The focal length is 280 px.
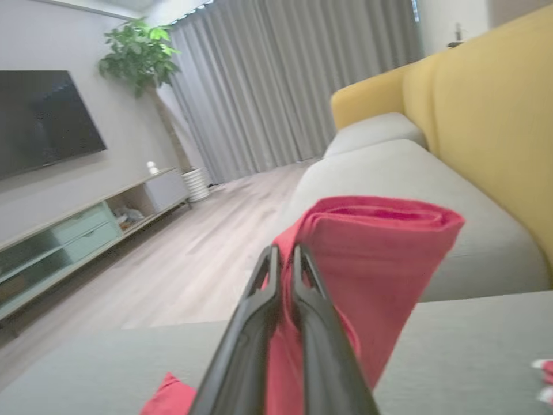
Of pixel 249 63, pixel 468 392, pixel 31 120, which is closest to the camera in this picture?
pixel 468 392

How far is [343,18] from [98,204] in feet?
9.841

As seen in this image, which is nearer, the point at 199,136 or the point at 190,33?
the point at 190,33

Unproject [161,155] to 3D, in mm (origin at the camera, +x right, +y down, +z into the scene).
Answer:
(-1347, -598, 3388)

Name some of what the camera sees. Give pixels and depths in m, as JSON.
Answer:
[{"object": "low cabinet", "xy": [57, 241], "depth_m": 1.877}, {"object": "plant", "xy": [141, 52], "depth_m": 2.961}, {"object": "red fabric", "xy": [374, 241], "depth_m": 0.119}, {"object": "TV", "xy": [0, 121], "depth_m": 1.944}]

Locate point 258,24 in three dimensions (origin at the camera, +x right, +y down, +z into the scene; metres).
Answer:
(-0.197, -2.075, 3.359)

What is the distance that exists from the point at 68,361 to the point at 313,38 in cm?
357.7

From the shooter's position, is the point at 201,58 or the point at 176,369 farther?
the point at 201,58

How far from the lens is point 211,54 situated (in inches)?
143.33

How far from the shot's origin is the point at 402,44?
9.904 ft

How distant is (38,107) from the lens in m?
2.207

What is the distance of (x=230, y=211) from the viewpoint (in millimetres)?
2558

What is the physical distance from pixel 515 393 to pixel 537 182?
407 millimetres

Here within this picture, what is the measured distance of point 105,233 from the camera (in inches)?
86.45

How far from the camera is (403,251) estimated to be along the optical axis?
12.0 centimetres

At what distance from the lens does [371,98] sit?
8.144 ft

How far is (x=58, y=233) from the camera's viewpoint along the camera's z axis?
188.9 centimetres

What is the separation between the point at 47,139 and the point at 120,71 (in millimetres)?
1215
